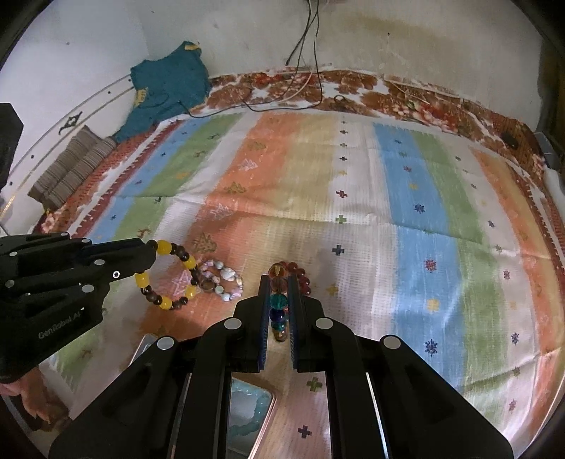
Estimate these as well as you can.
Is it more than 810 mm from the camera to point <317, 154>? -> no
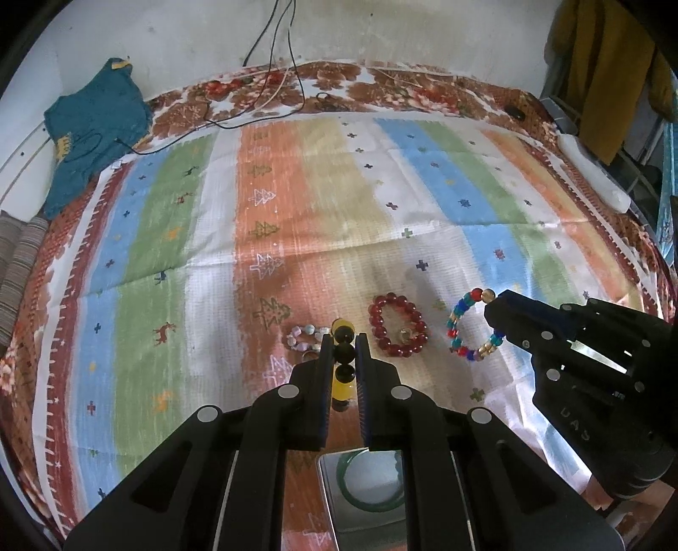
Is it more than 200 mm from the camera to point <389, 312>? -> yes
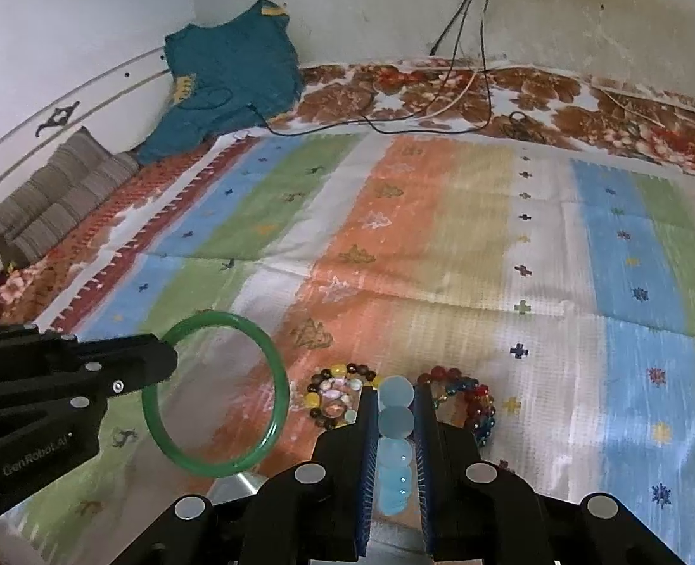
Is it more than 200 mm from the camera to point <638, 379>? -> yes
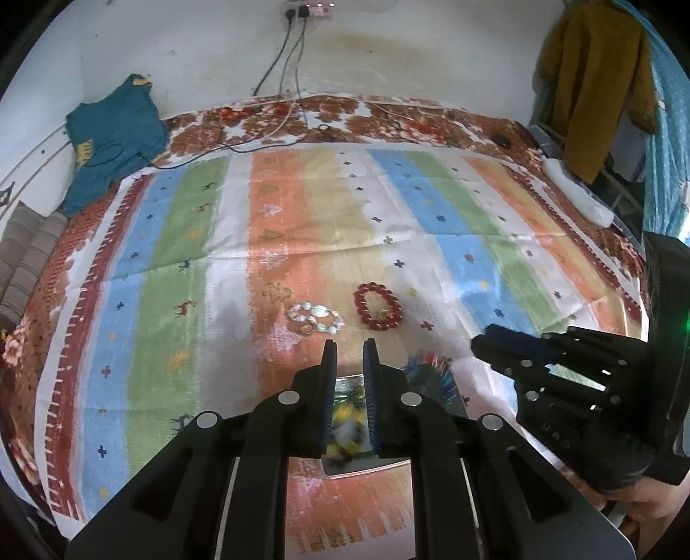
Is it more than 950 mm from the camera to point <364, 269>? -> no
